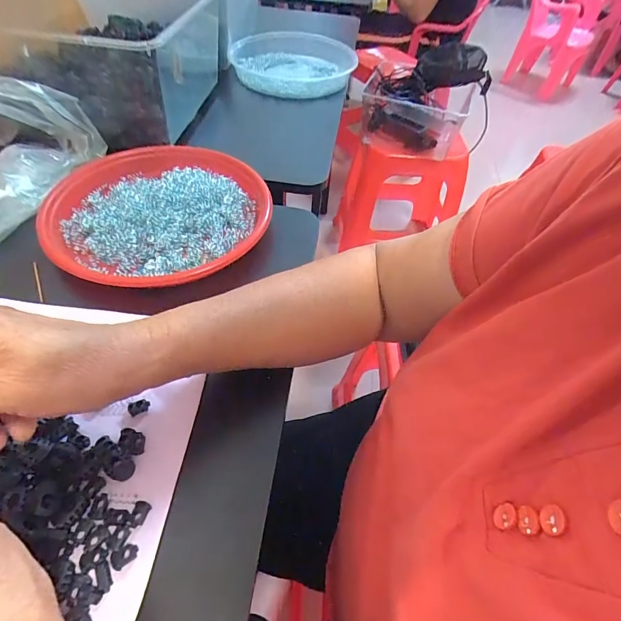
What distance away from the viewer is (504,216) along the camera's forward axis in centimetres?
23.6

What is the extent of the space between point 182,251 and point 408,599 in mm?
347

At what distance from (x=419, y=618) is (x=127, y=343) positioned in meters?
0.215

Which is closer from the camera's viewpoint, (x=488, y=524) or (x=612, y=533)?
(x=612, y=533)

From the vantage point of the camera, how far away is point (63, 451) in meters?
0.269

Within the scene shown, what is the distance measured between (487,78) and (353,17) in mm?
430

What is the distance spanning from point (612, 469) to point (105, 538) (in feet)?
0.916

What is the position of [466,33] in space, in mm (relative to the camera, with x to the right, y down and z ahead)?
(815, -1445, 2005)

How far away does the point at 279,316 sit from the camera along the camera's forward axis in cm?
28.4

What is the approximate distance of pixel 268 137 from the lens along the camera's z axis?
2.868 ft

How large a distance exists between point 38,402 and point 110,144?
441 mm

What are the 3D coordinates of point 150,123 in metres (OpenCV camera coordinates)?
(-0.215, -0.250, 0.514)

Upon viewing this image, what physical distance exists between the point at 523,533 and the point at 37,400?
0.242 meters

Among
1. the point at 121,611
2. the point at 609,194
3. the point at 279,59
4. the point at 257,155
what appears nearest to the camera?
the point at 609,194

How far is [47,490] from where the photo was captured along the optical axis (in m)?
0.252

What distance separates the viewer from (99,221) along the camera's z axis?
1.352 ft

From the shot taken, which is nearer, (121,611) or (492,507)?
(492,507)

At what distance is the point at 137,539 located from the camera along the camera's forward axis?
246 millimetres

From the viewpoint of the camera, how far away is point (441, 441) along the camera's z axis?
227mm

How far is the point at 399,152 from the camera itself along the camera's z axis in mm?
1152

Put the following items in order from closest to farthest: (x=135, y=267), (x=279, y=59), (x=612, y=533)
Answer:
1. (x=612, y=533)
2. (x=135, y=267)
3. (x=279, y=59)

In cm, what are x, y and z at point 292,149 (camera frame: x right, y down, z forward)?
(-4.4, -39.7, 94.9)

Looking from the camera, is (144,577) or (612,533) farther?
(144,577)
